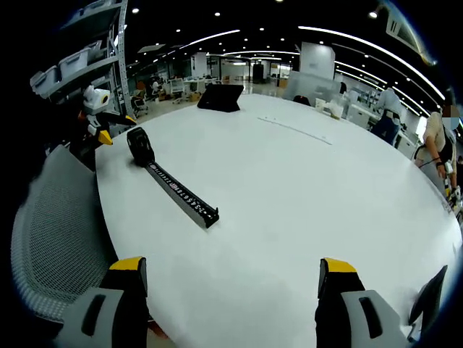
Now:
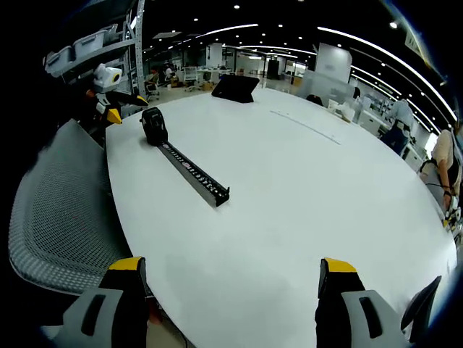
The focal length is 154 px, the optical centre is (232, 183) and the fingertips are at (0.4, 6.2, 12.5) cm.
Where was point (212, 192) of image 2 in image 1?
[201, 214]
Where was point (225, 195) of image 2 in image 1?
[214, 216]
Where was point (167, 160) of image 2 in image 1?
[155, 181]
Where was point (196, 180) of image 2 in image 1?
[184, 202]
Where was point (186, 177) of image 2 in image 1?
[174, 199]
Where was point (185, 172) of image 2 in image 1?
[173, 193]
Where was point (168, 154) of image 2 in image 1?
[156, 175]
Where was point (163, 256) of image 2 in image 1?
[159, 272]
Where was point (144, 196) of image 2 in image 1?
[134, 220]
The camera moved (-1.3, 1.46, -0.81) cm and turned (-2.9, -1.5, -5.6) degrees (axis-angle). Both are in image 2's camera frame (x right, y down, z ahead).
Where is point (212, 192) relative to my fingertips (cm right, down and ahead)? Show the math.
Match in image 1: (201, 214)
Lens distortion: small
Without the rotation = (201, 214) rotated by (2.9, 1.5, 5.6) degrees = (203, 203)
Disparity in y = 203 − 192 = 11 px
Pixels from centre = 203 − 183 = 20 px
Depth = (focal length × move down − pixels from centre × move ahead) / disparity = (154 × 1.46 − 20 × (-0.81)) / 11 = (224.84 − (-16.2)) / 11 = 241.04 / 11 = 21.9 cm
Right of the camera = (x − centre x) × depth / focal length = (212 − 232) × 21.9 / 154 = -2.8 cm
Down from the camera = (y − centre y) × depth / focal length = (192 − 183) × 21.9 / 154 = 1.3 cm
From the fingertips = (right, down, depth) − fingertips = (-2.8, 1.3, 21.9) − (0.4, 6.2, 12.5) = (-3.2, -4.9, 9.4) cm
Would the fingertips close on that exact spot? no
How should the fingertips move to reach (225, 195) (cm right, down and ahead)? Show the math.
Match in image 1: (214, 216)
Lens distortion: too large to triangulate
Depth by eye ≈ 22.1 cm
Right of the camera = (x − centre x) × depth / focal length = (225 − 232) × 22.1 / 154 = -1.0 cm
Down from the camera = (y − centre y) × depth / focal length = (195 − 183) × 22.1 / 154 = 1.7 cm
From the fingertips = (right, down, depth) − fingertips = (-1.0, 1.7, 22.1) − (0.4, 6.2, 12.5) = (-1.4, -4.5, 9.6) cm
Would the fingertips close on that exact spot? no
